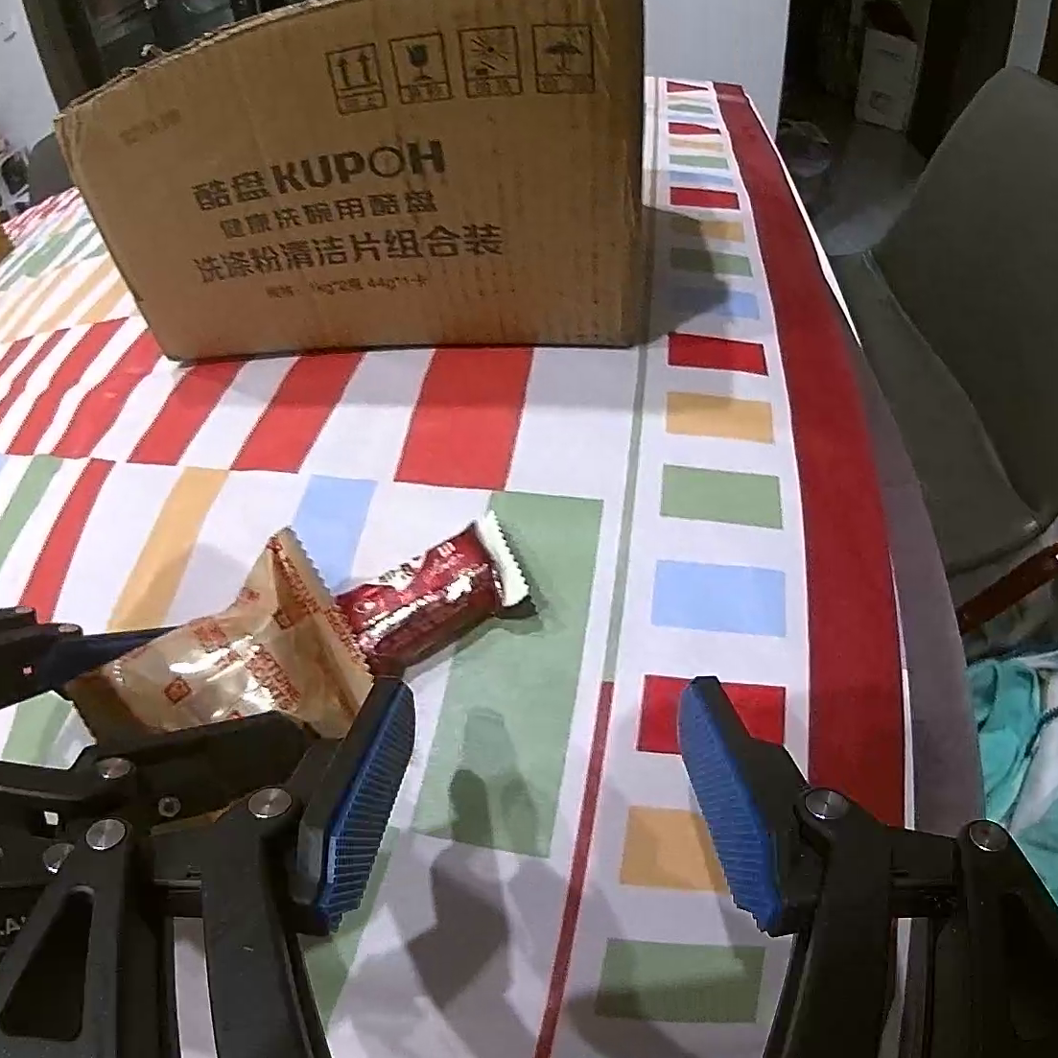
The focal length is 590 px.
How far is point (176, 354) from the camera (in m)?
0.25
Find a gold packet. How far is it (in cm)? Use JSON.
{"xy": [230, 666], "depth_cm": 12.5}
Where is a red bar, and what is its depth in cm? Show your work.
Position in the image: (432, 603)
Opposite edges: (413, 558), (458, 640)
Apparent size = √((458 − 413)² + (640 − 558)²) = 94 px
Physical size ≈ 2.6 cm
Distance = focal length × physical size / apparent size = 590 × 2.6 / 94 = 16.3 cm
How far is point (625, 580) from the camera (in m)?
0.18
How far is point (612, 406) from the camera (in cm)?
21.4
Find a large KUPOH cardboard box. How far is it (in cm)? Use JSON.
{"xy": [384, 205], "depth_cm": 17.8}
